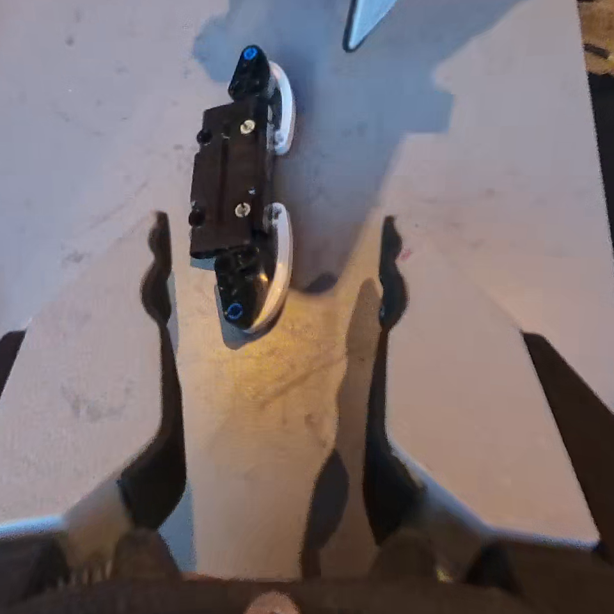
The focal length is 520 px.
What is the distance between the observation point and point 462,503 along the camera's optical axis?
0.068 metres

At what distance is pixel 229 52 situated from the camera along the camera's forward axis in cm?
19.7

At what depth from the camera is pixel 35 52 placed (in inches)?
7.30

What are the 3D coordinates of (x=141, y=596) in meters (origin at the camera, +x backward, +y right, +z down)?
(-0.054, -0.017, 0.028)

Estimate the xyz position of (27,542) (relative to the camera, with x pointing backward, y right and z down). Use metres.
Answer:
(-0.062, -0.033, 0.027)

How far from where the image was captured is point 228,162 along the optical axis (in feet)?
0.549

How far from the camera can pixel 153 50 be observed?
0.193 m

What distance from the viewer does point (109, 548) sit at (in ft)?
0.226

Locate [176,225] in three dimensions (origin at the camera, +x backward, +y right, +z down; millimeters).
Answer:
(-173, -46, -30)

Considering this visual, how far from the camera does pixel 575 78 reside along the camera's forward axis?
0.215 metres

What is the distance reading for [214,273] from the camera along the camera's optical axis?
0.555ft

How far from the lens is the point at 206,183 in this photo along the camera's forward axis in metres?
0.166
